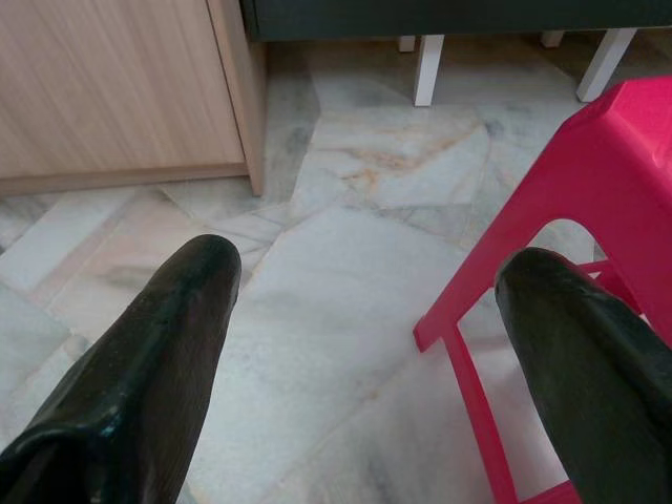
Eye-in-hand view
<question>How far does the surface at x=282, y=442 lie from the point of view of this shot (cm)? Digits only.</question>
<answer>58.5</answer>
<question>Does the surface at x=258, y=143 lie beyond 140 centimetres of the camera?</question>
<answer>No</answer>
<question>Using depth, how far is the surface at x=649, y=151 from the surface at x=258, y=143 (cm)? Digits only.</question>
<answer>68.7</answer>
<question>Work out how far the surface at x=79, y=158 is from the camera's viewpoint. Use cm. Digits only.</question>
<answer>73.5</answer>
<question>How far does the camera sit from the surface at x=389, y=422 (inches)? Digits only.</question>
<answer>23.6</answer>
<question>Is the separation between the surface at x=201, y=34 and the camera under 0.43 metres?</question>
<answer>No</answer>
